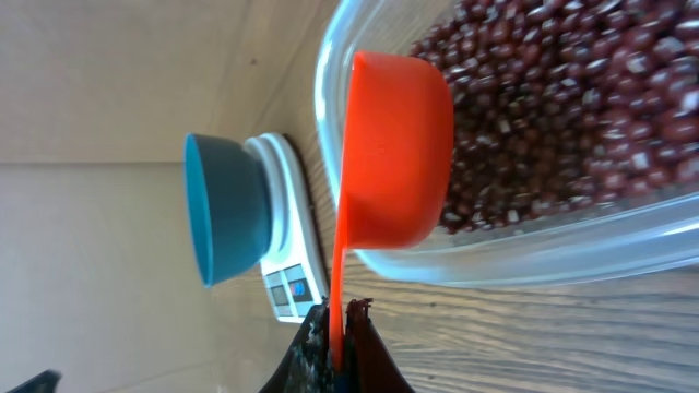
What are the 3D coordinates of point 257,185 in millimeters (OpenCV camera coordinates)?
(-87, -10, 347)

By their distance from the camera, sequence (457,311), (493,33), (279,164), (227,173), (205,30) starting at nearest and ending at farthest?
(493,33), (457,311), (227,173), (279,164), (205,30)

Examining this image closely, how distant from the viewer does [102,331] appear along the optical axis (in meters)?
0.962

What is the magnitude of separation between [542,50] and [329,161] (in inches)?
3.74

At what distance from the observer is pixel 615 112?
10.4cm

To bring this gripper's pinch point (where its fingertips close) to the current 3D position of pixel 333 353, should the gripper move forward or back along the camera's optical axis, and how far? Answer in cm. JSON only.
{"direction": "back", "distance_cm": 2.6}

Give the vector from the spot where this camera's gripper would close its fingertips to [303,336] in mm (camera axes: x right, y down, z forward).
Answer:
(-9, -6, -22)

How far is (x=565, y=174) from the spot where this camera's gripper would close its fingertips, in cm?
8.8

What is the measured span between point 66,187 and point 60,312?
1.094ft

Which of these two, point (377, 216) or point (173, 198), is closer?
point (377, 216)

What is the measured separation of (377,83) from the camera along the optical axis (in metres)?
0.095

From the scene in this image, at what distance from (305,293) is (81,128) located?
709 millimetres

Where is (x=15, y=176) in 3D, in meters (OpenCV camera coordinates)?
(-0.850, -0.047, 0.903)

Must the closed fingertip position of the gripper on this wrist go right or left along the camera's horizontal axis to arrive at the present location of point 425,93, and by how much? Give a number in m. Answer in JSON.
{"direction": "right", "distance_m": 0.022}

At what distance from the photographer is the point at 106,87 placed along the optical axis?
632 millimetres

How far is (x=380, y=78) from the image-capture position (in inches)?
3.78

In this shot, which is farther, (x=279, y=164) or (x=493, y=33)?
(x=279, y=164)

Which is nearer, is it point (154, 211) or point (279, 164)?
point (279, 164)

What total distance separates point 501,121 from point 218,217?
25.4 centimetres

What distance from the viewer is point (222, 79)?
678mm

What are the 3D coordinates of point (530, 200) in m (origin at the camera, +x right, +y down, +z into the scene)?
(0.067, 0.002, 0.129)

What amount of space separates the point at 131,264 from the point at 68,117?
18.77 inches

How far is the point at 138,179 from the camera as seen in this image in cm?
104.2

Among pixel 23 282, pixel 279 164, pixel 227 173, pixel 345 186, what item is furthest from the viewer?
pixel 23 282

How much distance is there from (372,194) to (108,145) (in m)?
0.991

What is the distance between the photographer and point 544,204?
0.125m

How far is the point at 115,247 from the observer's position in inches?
39.41
